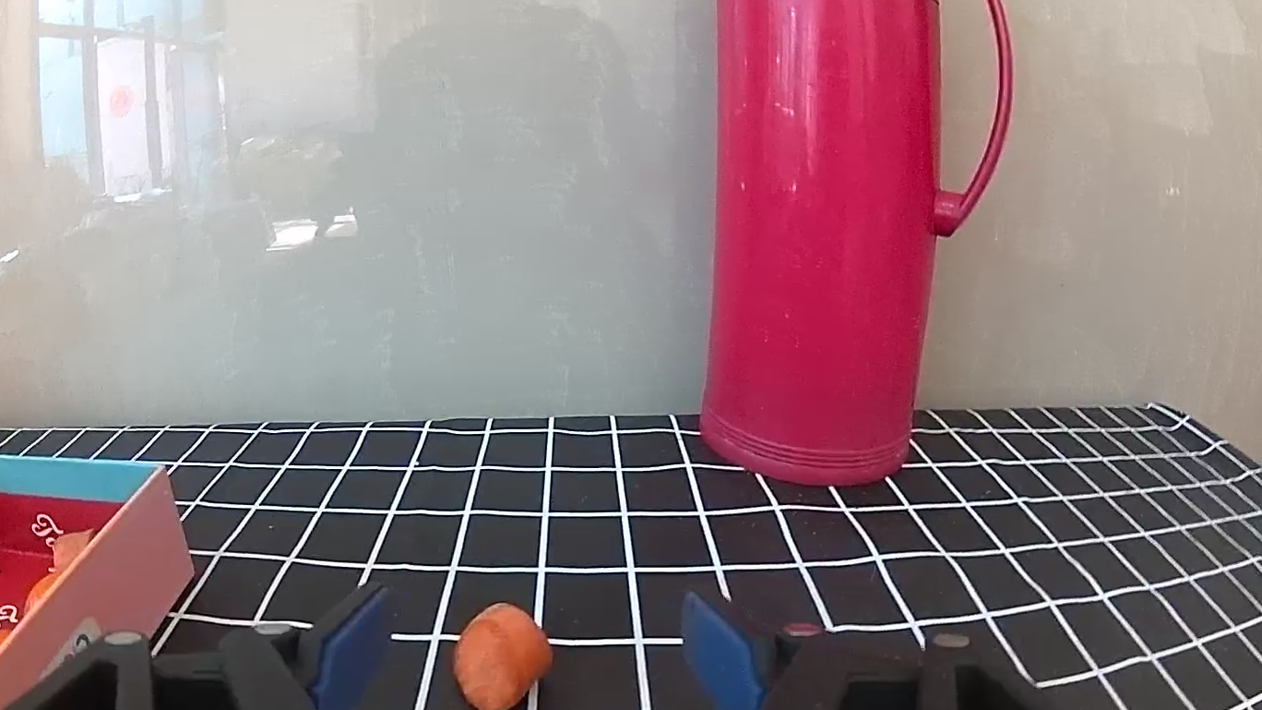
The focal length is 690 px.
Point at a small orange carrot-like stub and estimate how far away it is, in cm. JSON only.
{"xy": [505, 658], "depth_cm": 21.4}
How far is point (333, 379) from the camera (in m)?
0.472
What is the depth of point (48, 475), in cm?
26.7
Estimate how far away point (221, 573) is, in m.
0.288
